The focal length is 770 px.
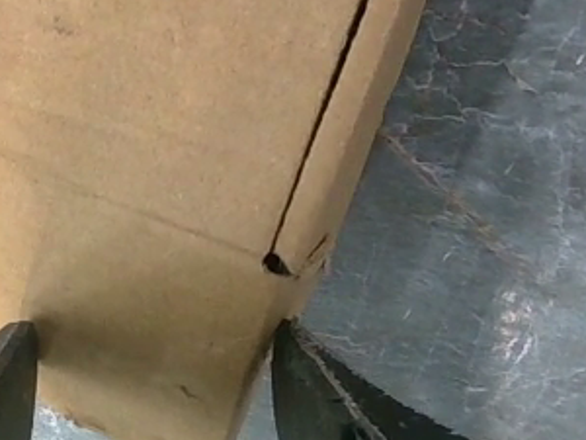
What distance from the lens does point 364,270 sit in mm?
180

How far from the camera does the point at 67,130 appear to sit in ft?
0.44

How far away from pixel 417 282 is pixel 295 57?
0.229 feet

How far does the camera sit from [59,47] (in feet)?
0.44

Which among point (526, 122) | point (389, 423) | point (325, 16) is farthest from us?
point (526, 122)

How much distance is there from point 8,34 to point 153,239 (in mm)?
46

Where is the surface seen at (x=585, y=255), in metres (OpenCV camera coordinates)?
(0.061, 0.008, 0.173)

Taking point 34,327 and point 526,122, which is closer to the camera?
point 34,327

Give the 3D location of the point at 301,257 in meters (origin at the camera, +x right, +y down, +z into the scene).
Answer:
(0.001, 0.006, 0.132)

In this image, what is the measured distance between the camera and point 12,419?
0.379 feet

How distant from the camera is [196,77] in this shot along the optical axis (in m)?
0.13

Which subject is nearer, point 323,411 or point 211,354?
point 323,411

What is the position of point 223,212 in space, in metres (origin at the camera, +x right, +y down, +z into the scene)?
(-0.012, -0.001, 0.131)

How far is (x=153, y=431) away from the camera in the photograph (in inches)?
5.60

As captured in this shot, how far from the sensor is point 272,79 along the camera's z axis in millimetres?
129

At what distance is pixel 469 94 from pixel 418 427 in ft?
0.32

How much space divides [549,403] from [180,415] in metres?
0.08

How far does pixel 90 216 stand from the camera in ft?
0.44

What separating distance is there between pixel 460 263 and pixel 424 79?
4.1 centimetres

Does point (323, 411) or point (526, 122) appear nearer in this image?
point (323, 411)

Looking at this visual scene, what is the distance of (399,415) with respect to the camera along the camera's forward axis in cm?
10.0

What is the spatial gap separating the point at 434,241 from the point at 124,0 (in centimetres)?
8.7

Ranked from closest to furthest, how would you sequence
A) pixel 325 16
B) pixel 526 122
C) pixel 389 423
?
pixel 389 423 → pixel 325 16 → pixel 526 122
